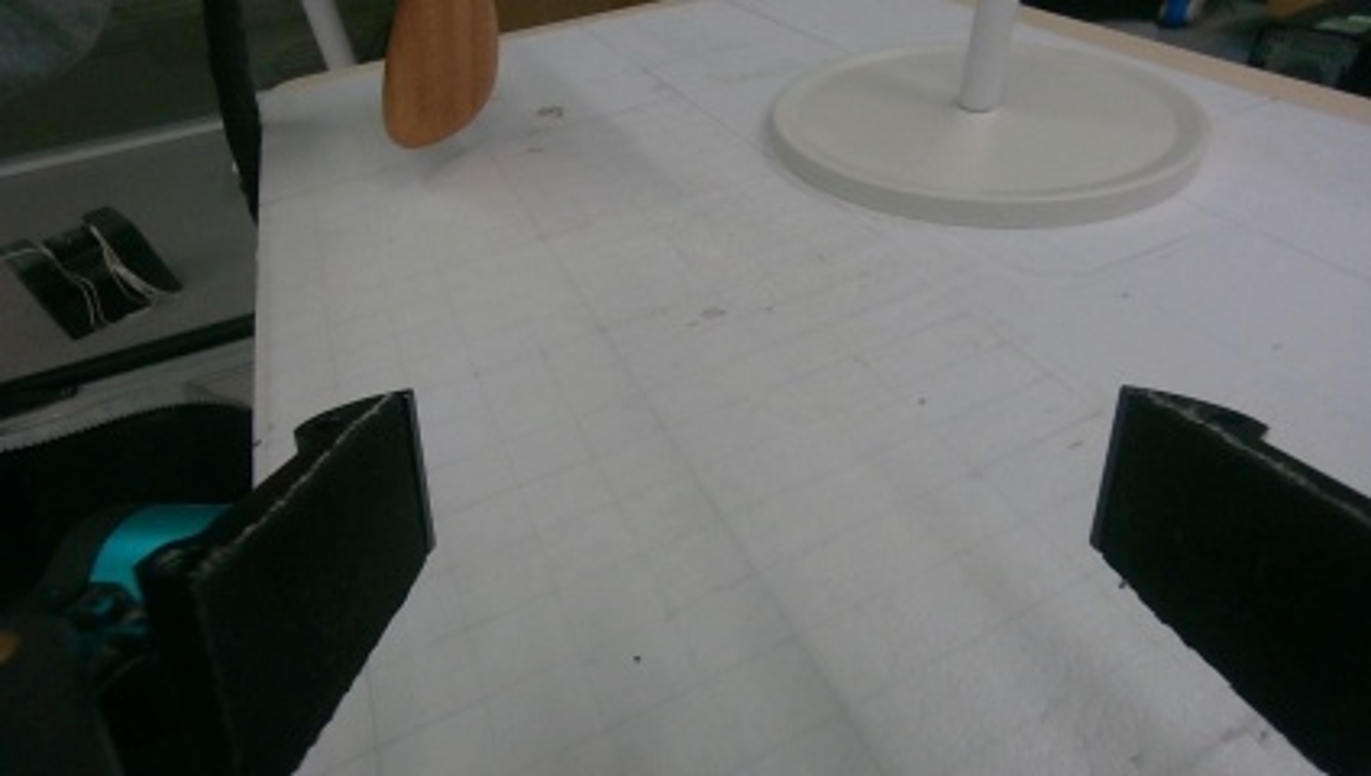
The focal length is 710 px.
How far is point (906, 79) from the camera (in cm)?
39.5
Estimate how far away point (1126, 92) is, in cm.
35.6
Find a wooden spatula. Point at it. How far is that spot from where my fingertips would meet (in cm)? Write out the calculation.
Where the fingertips would meet: pixel (740, 428), depth ≈ 11.2 cm
Wooden spatula: pixel (425, 53), depth ≈ 32.9 cm
Forward = object depth − fingertip depth = 32.9 − 11.2 = 21.7 cm
Right of the fingertips ≈ -13.1 cm
Down from the fingertips ≈ -16.4 cm
Total distance = √(forward² + right² + down²) = √(21.7² + (-13.1)² + (-16.4)²) = 30.2 cm
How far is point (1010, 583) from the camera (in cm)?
16.9
